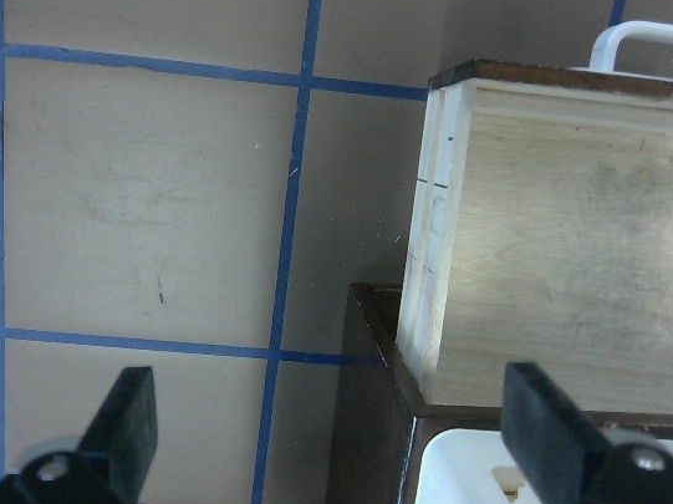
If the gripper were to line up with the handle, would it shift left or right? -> I'm going with right.
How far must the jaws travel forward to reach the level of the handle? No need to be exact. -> 19 centimetres or so.
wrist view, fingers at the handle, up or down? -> Direction: up.
